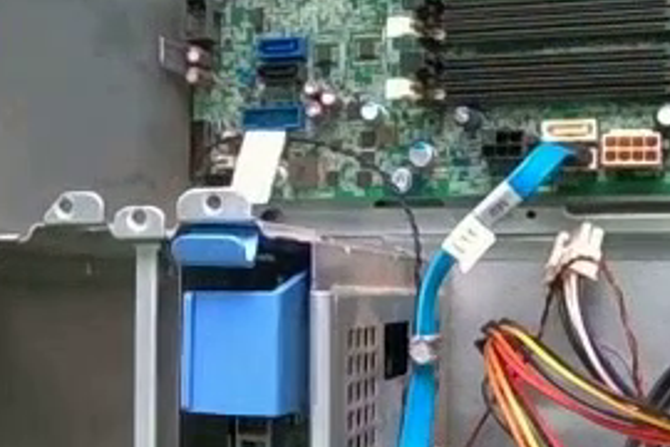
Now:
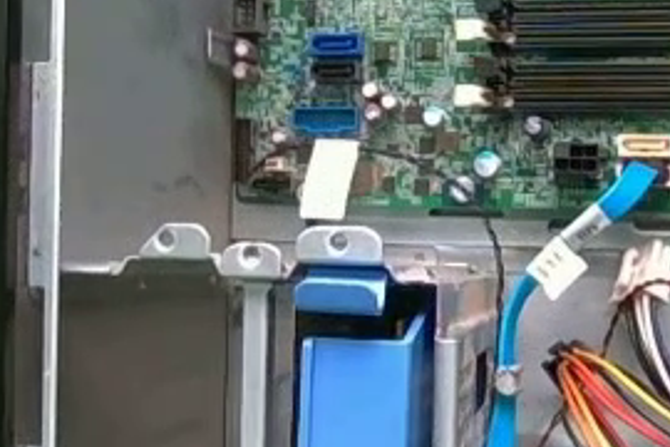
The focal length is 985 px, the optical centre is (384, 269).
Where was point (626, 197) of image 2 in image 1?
[535, 174]
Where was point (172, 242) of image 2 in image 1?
[71, 208]
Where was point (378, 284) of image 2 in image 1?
[248, 239]
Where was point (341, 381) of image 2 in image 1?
[219, 330]
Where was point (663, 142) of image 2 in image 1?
[586, 127]
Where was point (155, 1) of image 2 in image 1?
[100, 9]
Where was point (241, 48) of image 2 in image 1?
[194, 54]
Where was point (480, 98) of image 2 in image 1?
[409, 90]
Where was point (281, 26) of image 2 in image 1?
[232, 33]
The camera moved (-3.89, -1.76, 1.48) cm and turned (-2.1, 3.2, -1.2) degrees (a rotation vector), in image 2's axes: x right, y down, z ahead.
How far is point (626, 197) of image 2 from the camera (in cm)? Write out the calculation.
Same point in image 1: (535, 174)
Lens distortion: small
With the camera's turn undone = (535, 174) rotated by (2.1, -3.2, 1.2) degrees = (482, 141)
Parallax in x = 482 − 626 = -144 px
Pixels from centre = 482 − 384 = 98 px
Depth = (focal length × move right − pixels from centre × move ahead) ÷ parallax = (985 × (-3.89) − 98 × 1.48) ÷ (-144) = (-3831.65 − 145.04) ÷ (-144) = -3976.69 ÷ (-144) = 27.6 cm
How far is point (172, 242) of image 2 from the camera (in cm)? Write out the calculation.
Same point in image 1: (71, 208)
Lens distortion: small
With the camera's turn undone = (71, 208) rotated by (2.1, -3.2, 1.2) degrees = (10, 163)
Parallax in x = 10 − 172 = -162 px
Pixels from centre = 10 − 384 = -374 px
Depth = (focal length × move right − pixels from centre × move ahead) ÷ parallax = (985 × (-3.89) − (-374) × 1.48) ÷ (-162) = (-3831.65 − (-553.52)) ÷ (-162) = -3278.13 ÷ (-162) = 20.2 cm
